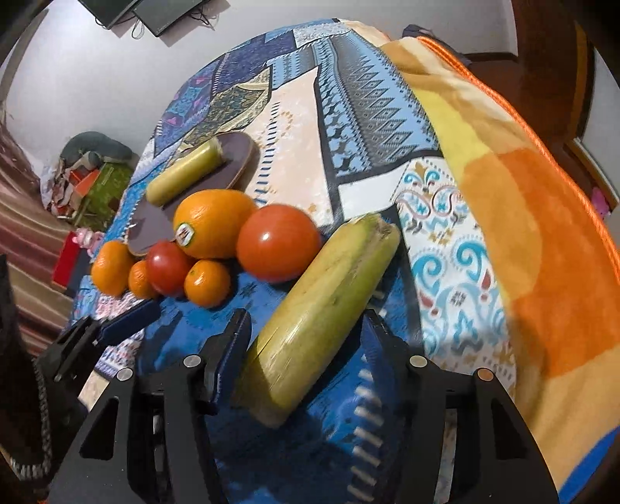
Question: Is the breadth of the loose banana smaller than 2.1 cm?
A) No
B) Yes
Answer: A)

